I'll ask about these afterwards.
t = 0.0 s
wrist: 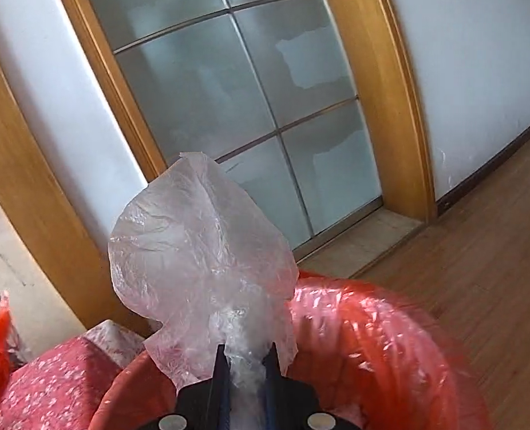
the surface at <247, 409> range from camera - 9.6 cm
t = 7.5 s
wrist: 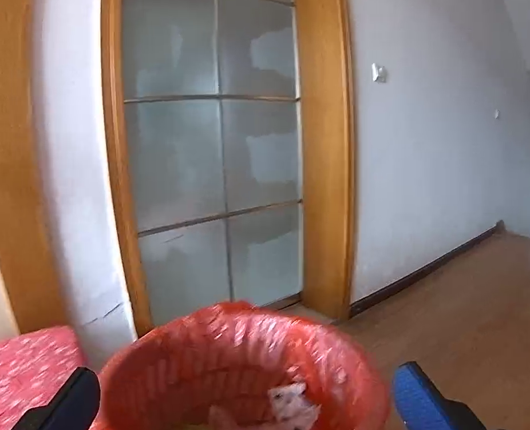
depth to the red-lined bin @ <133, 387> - 32.9 cm
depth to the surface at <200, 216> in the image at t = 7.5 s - 147.3 cm
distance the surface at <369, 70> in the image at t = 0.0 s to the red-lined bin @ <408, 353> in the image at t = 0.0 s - 134.0 cm
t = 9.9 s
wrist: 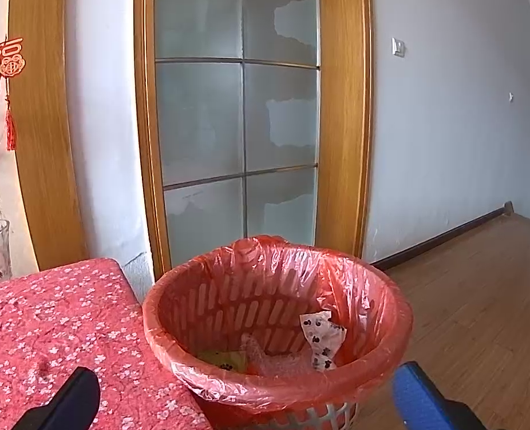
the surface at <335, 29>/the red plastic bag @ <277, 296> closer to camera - the red plastic bag @ <277, 296>
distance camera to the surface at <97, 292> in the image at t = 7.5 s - 94.6 cm
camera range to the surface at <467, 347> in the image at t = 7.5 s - 139.5 cm
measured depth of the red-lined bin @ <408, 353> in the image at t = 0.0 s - 23.0 cm
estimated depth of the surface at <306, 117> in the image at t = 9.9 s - 170.9 cm
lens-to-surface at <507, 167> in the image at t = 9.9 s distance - 286.5 cm
